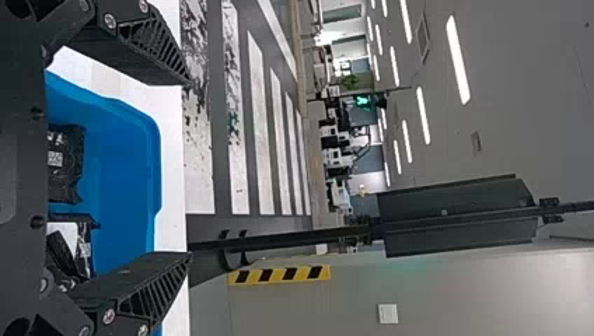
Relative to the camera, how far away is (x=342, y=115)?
653.4 centimetres

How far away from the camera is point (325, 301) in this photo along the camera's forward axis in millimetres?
2190

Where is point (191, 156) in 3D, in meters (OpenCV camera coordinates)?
(-0.744, -0.073, 2.054)

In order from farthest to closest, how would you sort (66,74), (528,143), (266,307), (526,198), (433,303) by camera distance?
(528,143) → (266,307) → (433,303) → (526,198) → (66,74)

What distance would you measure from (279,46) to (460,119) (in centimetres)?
314.2

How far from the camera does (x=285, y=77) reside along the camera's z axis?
5.459m

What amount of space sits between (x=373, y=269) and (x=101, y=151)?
2077mm

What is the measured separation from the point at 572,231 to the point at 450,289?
3.722ft

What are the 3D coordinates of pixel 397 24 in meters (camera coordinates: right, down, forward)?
(1.875, -2.790, 5.914)

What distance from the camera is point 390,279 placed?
212.4 cm

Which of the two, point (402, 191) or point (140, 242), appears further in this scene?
point (402, 191)

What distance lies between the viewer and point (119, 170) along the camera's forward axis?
1.235 ft

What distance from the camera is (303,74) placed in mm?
6434

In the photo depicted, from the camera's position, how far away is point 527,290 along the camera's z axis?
194.4 cm

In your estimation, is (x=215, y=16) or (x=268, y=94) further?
(x=268, y=94)

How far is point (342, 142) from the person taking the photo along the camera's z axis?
6.575 m

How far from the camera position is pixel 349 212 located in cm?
645.1

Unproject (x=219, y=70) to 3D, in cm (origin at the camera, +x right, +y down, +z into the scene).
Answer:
(-72.7, -85.5, 269.1)

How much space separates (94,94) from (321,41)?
22.246 feet

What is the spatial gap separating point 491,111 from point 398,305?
241.7cm

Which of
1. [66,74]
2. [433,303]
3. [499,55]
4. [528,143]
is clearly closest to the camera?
[66,74]

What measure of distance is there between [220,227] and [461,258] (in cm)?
175.3

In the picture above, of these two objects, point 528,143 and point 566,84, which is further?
point 528,143
